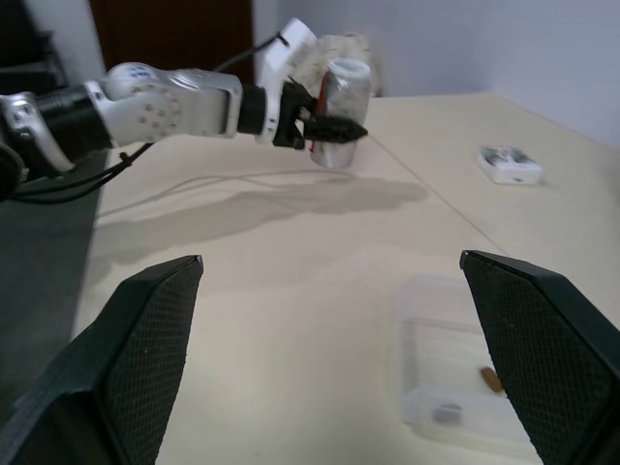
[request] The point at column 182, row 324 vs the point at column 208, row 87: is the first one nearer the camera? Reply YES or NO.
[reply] YES.
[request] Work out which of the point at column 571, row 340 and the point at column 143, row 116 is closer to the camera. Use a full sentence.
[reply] In the comparison between the point at column 571, row 340 and the point at column 143, row 116, the closer to the camera is the point at column 571, row 340.
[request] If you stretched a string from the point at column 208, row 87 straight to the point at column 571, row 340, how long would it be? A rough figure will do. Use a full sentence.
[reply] A straight line from the point at column 208, row 87 to the point at column 571, row 340 would be 14 inches long.
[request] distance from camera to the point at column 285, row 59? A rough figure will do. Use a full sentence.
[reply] The point at column 285, row 59 has a depth from the camera of 14 inches.
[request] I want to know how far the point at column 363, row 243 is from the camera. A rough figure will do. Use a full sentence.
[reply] The z-distance from the camera to the point at column 363, row 243 is 17 inches.
